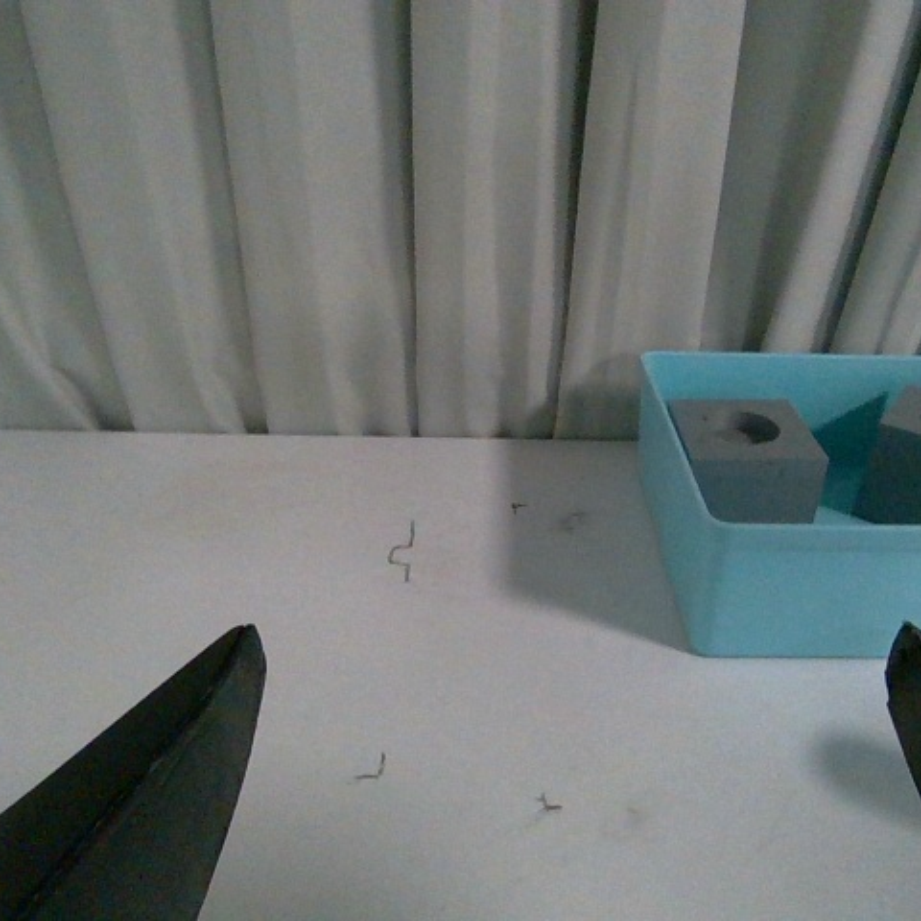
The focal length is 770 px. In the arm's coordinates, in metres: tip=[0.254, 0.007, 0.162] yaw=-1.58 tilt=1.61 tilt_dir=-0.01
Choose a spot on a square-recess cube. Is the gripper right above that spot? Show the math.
Square-recess cube: at (756, 461)
Going straight down, the gripper lands: below the picture
Gap right in the picture ~ 0.169 m
Gap up in the picture ~ 0.357 m
Picture right, in the arm's axes = (cos(yaw), sin(yaw)) = (cos(-1.58), sin(-1.58)) = (-0.009, -1.000)
Picture up, in the arm's axes = (-sin(yaw), cos(yaw)) = (1.000, -0.009)
Move = gap right * picture right + gap up * picture up = 0.169 * (-0.009, -1.000) + 0.357 * (1.000, -0.009) = (0.355, -0.172) m
Goal = tip + move = (0.254, 0.007) + (0.355, -0.172) = (0.609, -0.165) m
Distance to move = sqrt(0.355**2 + (-0.172)**2) = 0.394 m
Lined up (within 0.02 m)? 0.394 >= 0.02, so no
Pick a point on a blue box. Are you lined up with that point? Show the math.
Blue box: at (753, 590)
Going straight down, the gripper lands: below the picture
Gap right in the picture ~ 0.144 m
Gap up in the picture ~ 0.262 m
Picture right, in the arm's axes = (cos(yaw), sin(yaw)) = (cos(-1.58), sin(-1.58)) = (-0.009, -1.000)
Picture up, in the arm's axes = (-sin(yaw), cos(yaw)) = (1.000, -0.009)
Move = gap right * picture right + gap up * picture up = 0.144 * (-0.009, -1.000) + 0.262 * (1.000, -0.009) = (0.261, -0.146) m
Goal = tip + move = (0.254, 0.007) + (0.261, -0.146) = (0.515, -0.139) m
Distance to move = sqrt(0.261**2 + (-0.146)**2) = 0.299 m
Lined up (within 0.02 m)? 0.299 >= 0.02, so no
